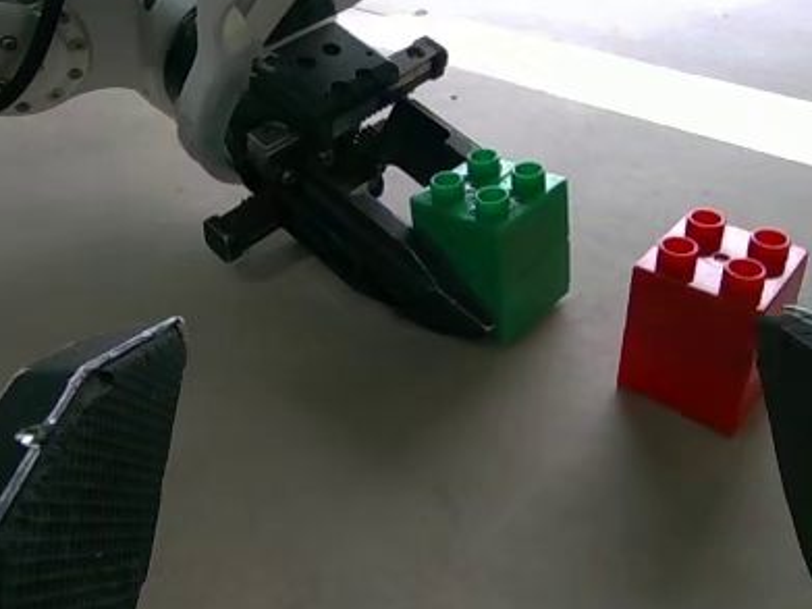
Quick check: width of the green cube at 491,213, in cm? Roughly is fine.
That'd be about 4 cm.
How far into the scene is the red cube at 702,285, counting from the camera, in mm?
The camera is 188 mm from the red cube at 702,285.
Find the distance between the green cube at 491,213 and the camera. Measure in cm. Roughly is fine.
The camera is 22 cm from the green cube at 491,213.
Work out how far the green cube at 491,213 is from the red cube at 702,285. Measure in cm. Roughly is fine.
Somewhere around 6 cm.
